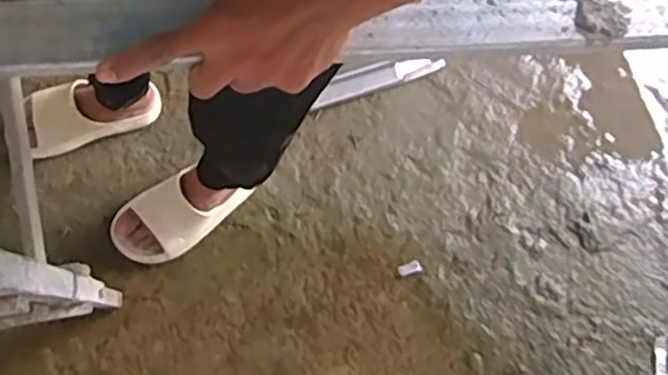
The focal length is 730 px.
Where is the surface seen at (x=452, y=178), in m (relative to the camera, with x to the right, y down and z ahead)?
(0.205, -0.020, 1.344)

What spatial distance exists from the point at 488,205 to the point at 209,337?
53.5cm

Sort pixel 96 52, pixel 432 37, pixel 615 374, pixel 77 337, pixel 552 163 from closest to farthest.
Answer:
pixel 96 52 < pixel 432 37 < pixel 77 337 < pixel 615 374 < pixel 552 163

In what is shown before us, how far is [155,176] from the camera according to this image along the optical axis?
1.208m

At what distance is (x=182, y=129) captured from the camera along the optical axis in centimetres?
125.0

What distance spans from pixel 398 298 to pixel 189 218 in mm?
375

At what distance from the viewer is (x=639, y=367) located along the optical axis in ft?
4.206

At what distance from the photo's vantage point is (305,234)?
4.095 ft

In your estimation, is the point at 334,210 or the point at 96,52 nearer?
the point at 96,52

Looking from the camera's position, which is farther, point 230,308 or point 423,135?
point 423,135

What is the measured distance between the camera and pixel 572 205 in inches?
53.82

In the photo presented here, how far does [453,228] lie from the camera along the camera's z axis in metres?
1.313

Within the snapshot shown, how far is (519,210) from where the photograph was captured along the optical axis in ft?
4.416

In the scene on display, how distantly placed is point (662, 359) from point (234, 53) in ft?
3.623

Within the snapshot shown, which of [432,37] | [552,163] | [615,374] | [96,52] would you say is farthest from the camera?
[552,163]

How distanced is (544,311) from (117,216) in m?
0.726

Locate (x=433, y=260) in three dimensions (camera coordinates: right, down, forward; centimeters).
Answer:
(16.2, 11.8, 128.5)

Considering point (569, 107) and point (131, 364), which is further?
point (569, 107)

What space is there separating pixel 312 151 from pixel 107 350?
1.578 feet

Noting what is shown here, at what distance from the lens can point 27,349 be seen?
1.097 m

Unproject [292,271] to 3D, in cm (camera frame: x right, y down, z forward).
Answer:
(-7.4, 13.7, 122.5)

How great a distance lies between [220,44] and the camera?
0.414 metres

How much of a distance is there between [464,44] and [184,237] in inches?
30.39
